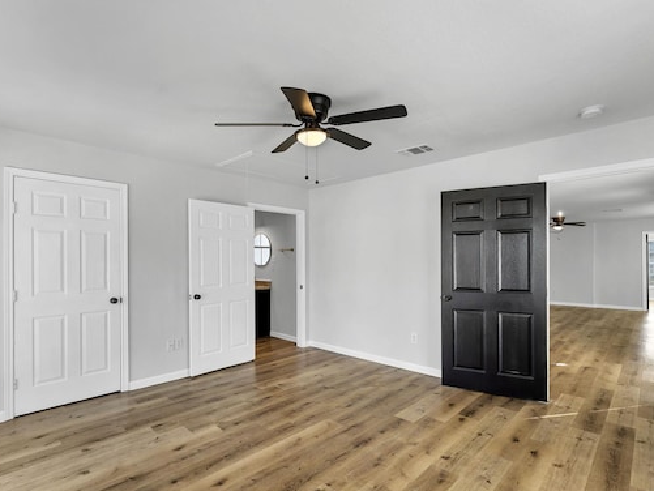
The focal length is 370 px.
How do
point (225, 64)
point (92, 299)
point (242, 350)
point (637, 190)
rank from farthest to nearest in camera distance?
point (637, 190) → point (242, 350) → point (92, 299) → point (225, 64)

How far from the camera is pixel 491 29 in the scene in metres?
1.95

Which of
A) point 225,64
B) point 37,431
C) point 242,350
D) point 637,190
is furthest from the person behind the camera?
point 637,190

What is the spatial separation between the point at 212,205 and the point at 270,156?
1.09m

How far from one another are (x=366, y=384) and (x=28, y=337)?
3381 mm

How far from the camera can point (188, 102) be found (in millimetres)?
2717

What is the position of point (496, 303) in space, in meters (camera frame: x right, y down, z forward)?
(1.75, 0.60, 3.83)

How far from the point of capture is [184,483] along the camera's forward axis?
2238 millimetres

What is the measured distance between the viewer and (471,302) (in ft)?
13.0

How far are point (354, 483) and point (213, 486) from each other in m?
0.88

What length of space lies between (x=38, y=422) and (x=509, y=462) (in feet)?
12.5

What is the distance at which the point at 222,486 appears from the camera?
2.22 metres

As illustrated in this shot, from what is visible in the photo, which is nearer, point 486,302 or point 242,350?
point 486,302

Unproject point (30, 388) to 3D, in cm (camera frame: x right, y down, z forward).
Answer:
(-273, 131, 323)

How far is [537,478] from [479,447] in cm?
44

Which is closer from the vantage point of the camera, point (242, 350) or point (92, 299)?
point (92, 299)

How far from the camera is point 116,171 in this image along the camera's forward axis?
3.86 metres

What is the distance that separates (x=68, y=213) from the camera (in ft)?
11.5

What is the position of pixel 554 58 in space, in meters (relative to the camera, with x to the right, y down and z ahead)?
(1.32, -1.09, 2.23)

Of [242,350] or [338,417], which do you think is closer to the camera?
[338,417]

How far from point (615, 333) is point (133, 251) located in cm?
819

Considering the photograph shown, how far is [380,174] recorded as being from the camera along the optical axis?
5.02m

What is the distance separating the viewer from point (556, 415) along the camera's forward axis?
3.30m
